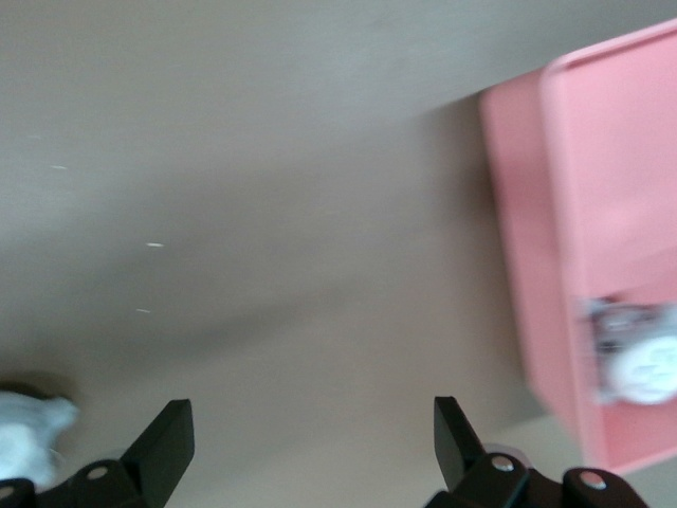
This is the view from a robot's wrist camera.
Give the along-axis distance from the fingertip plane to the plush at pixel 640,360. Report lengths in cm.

17.0 centimetres forward.

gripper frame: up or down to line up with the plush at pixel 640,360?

You'd move down.

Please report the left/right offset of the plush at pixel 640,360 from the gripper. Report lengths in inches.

It comes to 10.4 inches to the right.

